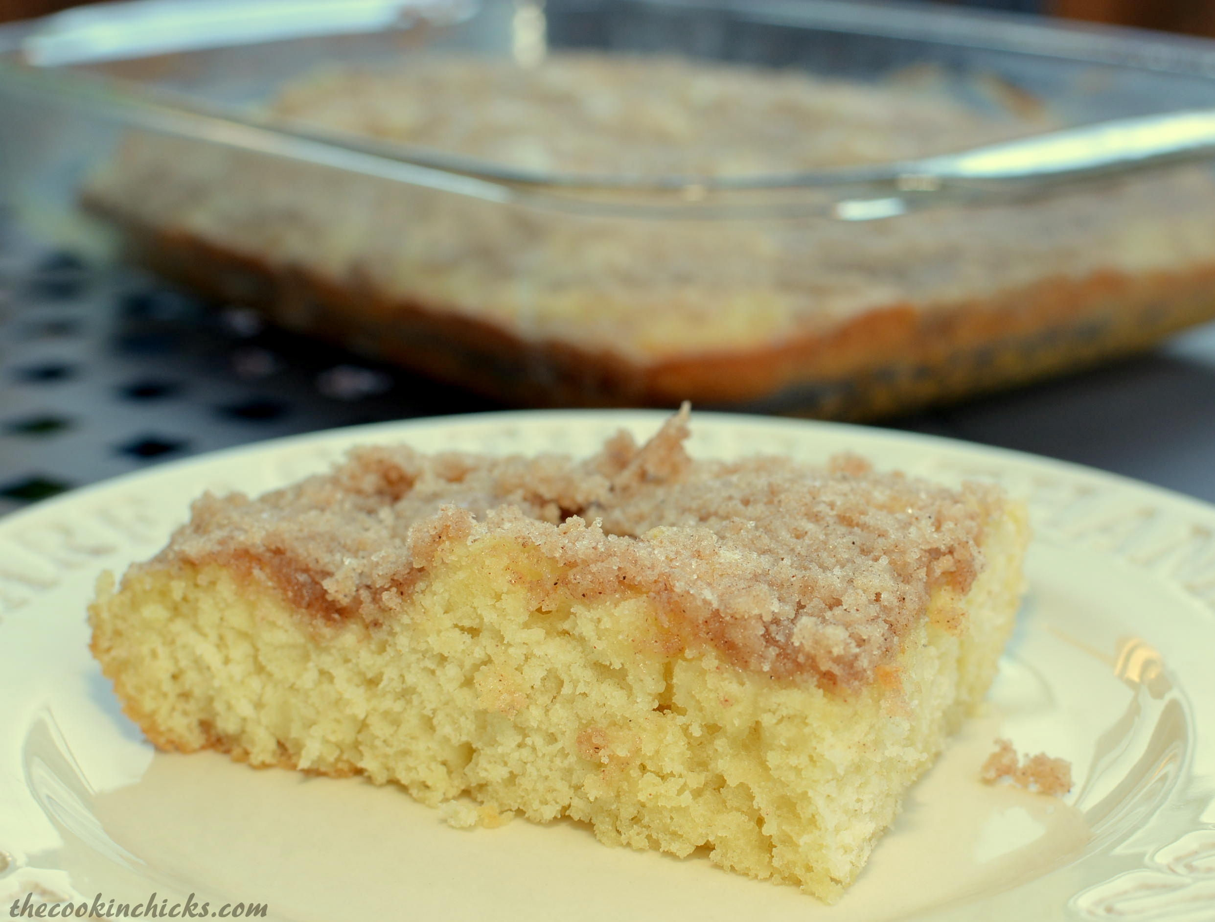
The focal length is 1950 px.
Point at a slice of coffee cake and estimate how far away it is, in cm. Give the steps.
Pixel: (587, 640)
Edge pixels: (91, 618), (995, 655)
Span in the image = √((995 - 91)² + (655 - 618)²) = 905 px
True span ≈ 9.0 cm
Distance = focal length × true span / span in the image = 1950 × 9.0 / 905 = 19.4 cm
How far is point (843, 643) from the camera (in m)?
0.177
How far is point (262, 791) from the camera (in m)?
0.199
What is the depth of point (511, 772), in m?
0.196
